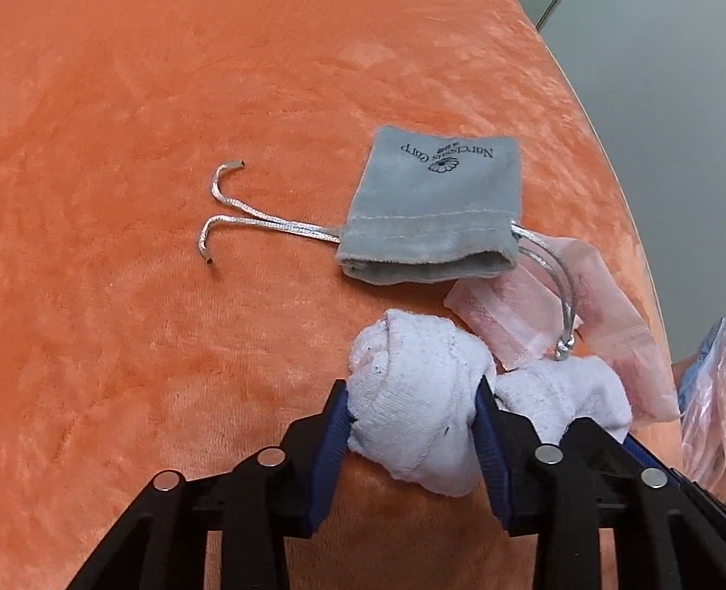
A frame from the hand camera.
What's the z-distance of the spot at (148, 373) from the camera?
about 11.3 centimeters
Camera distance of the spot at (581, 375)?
about 12.0 centimeters
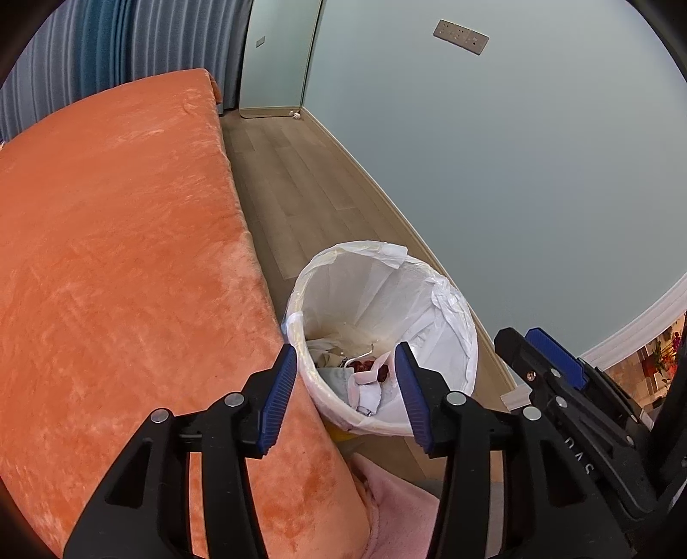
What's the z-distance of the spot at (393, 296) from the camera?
about 42.4 centimeters
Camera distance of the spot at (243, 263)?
about 33.7 centimeters
